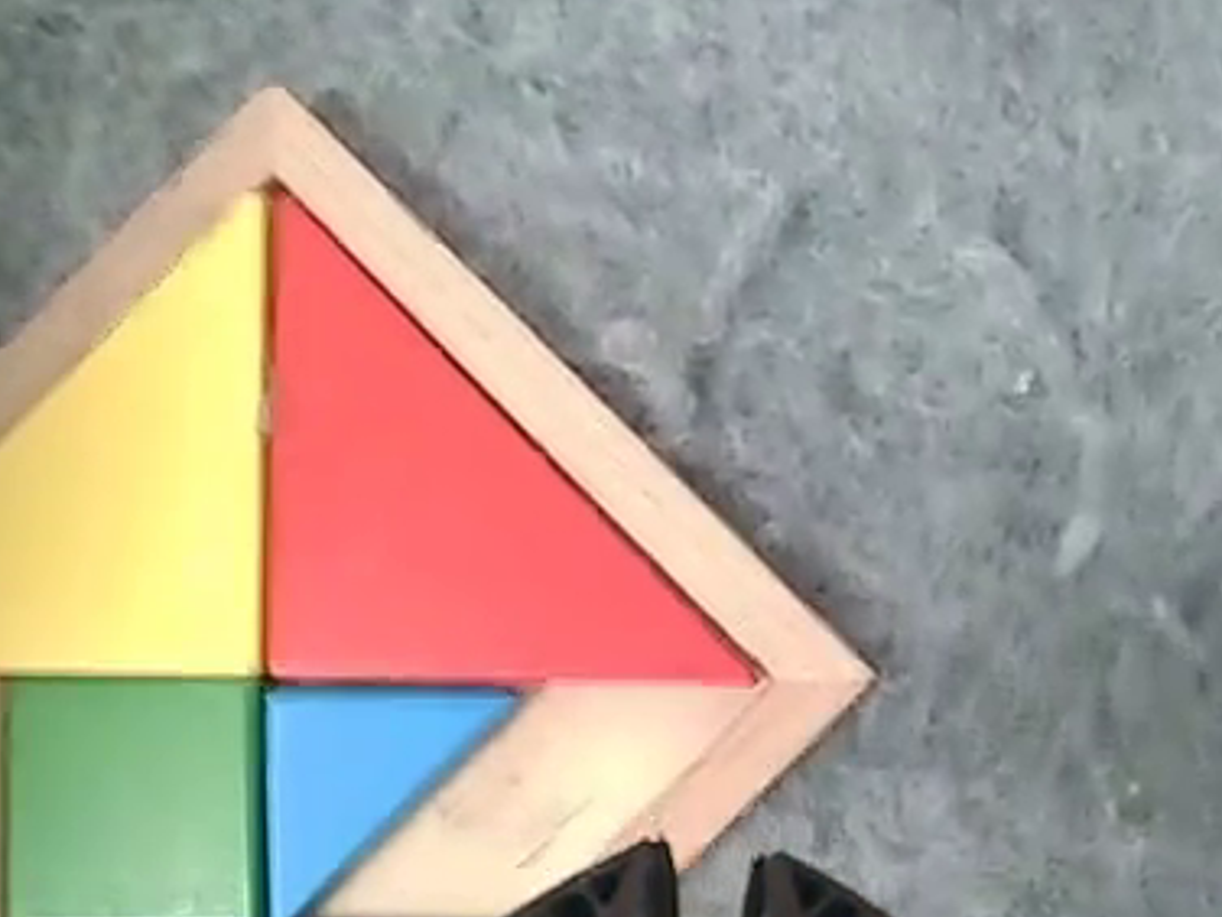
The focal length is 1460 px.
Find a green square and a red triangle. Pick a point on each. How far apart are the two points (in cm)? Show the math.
Green square: at (128, 775), depth ≈ 20.5 cm
Red triangle: at (433, 554), depth ≈ 20.6 cm
Offset across the image ≈ 5.2 cm
Depth offset = 20.6 − 20.5 = 0.1 cm
Straight-line distance = √(offset across the image² + depth offset²) = √(5.2² + 0.1²) = 5.2 cm
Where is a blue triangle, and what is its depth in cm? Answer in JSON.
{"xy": [352, 756], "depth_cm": 20.6}
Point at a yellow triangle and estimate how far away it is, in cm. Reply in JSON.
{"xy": [99, 547], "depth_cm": 20.6}
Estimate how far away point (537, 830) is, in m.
0.212
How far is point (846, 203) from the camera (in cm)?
21.4
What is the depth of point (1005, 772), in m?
0.212
